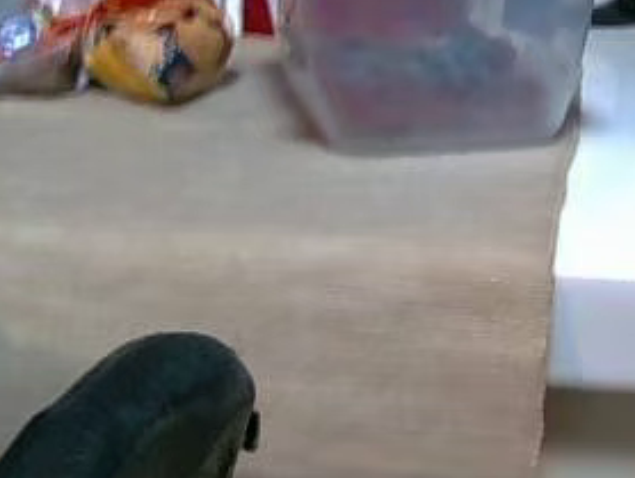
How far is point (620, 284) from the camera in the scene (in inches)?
8.98

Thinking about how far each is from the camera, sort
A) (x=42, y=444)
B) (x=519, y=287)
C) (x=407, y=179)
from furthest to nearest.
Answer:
1. (x=407, y=179)
2. (x=519, y=287)
3. (x=42, y=444)

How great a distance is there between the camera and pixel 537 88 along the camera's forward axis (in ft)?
1.079

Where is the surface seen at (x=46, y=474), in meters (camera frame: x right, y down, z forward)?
(-0.019, 0.017, 0.070)

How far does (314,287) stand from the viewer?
0.774 ft

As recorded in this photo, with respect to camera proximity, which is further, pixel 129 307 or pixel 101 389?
pixel 129 307

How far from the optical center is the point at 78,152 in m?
0.340

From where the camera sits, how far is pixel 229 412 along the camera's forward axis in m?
0.096

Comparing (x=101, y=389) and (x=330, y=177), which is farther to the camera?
(x=330, y=177)

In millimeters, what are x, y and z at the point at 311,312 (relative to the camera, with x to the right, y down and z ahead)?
(-1, 19, 235)

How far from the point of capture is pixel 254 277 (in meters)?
0.240

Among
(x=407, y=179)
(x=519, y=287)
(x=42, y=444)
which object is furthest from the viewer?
(x=407, y=179)

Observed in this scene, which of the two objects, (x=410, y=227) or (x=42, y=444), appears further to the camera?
(x=410, y=227)

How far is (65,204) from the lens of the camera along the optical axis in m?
0.278

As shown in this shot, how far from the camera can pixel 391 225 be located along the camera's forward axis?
0.827 ft

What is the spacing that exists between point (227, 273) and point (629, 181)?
5.39 inches

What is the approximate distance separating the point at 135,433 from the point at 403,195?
20.9 cm

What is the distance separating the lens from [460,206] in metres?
0.266

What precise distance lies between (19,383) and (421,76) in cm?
16.2

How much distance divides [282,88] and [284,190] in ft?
0.498

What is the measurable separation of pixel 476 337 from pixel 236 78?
0.824 ft

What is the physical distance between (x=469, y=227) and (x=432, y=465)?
6.4cm

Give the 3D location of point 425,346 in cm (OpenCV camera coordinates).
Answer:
(2.7, 2.7, 22.9)
